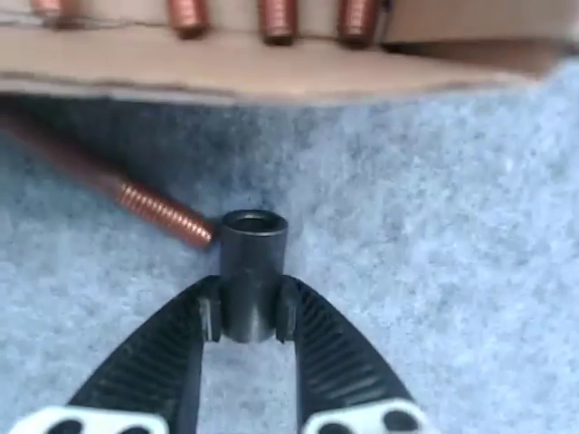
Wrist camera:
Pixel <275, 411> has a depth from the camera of 146 millimeters.
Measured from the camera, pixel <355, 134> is 108 millimeters away.
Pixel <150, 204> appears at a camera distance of 109 millimeters.
